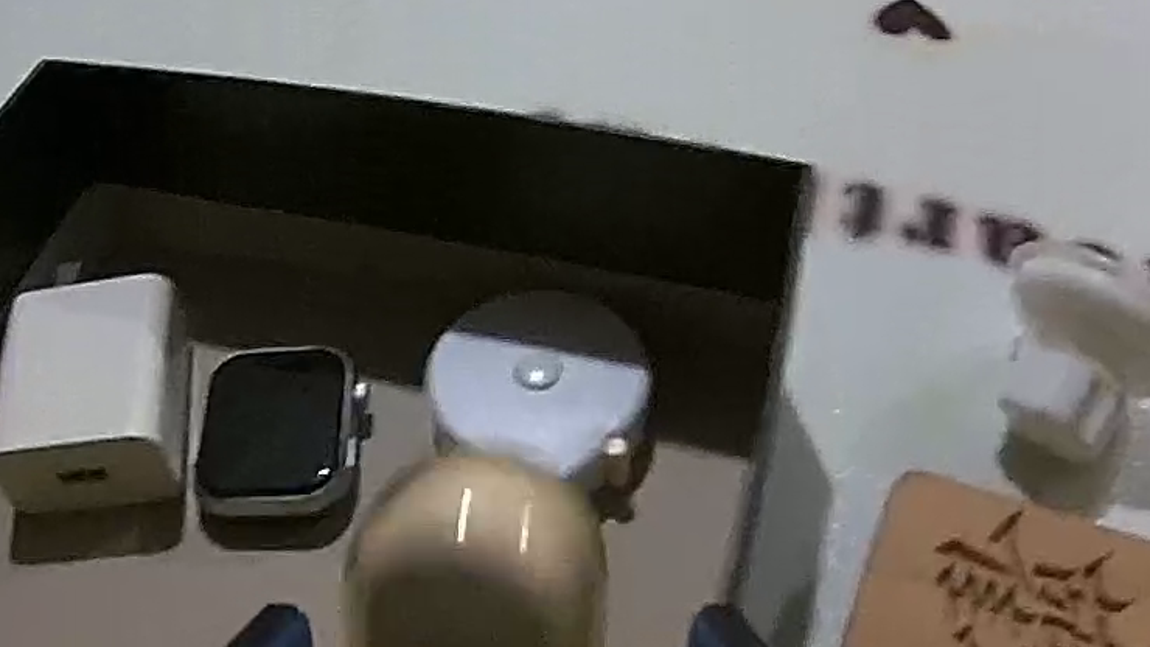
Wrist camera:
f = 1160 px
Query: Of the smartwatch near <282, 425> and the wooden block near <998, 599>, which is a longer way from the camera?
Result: The smartwatch is deeper.
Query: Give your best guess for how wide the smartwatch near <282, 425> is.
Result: I'd estimate 3.9 cm.
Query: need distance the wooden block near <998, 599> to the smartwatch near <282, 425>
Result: Best guess: 16.3 cm.
